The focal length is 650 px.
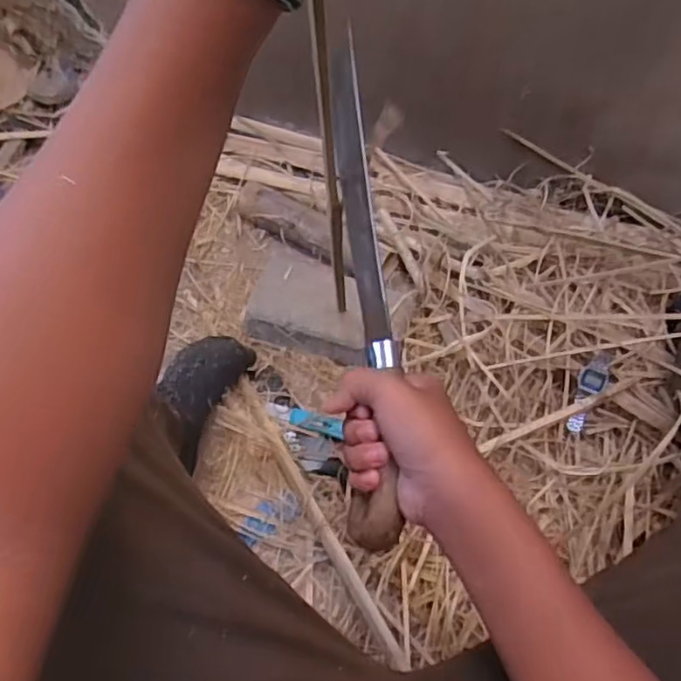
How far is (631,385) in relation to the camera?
793 mm

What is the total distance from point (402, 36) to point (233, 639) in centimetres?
76.0

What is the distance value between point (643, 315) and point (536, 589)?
1.971 ft

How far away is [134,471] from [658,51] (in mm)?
738

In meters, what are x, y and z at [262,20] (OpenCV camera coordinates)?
(-0.029, -0.117, 0.239)

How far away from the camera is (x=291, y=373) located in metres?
0.847

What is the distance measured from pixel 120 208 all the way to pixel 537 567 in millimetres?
284

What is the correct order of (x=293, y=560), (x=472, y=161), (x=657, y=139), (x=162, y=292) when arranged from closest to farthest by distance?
(x=162, y=292) < (x=293, y=560) < (x=657, y=139) < (x=472, y=161)

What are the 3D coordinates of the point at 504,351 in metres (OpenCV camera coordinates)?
(0.203, 0.014, 0.809)

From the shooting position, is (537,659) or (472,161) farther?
(472,161)

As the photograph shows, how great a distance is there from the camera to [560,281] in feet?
2.811

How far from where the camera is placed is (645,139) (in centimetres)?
83.8

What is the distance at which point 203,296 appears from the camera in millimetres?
903

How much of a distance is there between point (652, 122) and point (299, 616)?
2.419ft

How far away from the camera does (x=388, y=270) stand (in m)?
0.931

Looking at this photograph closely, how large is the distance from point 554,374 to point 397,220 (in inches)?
11.97

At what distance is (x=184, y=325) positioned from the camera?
883 millimetres

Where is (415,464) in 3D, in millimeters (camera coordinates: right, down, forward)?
(45, 75, 394)

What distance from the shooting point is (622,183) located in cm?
88.3

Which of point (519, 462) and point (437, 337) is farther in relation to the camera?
point (437, 337)

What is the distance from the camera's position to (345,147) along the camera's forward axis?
1.625 feet

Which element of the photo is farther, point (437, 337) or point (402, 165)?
point (402, 165)

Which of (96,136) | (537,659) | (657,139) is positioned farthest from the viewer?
(657,139)
